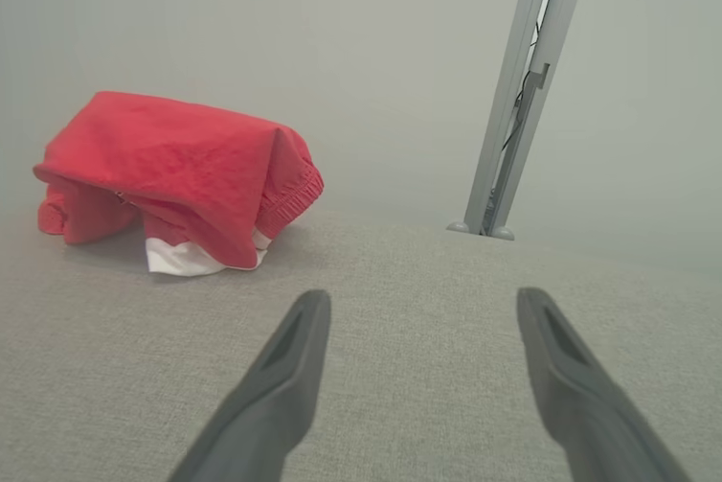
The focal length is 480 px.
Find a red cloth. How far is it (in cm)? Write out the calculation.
Position in the image: (199, 168)
Edge pixels: (44, 160), (314, 200)
Apparent size = √((314 - 44)² + (200 - 160)²) = 273 px
True size ≈ 17.1 cm
Depth = focal length × true size / apparent size = 480 × 17.1 / 273 = 30.1 cm
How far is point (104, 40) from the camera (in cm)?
66.0
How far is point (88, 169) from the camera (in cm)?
29.2
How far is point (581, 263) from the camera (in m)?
0.460
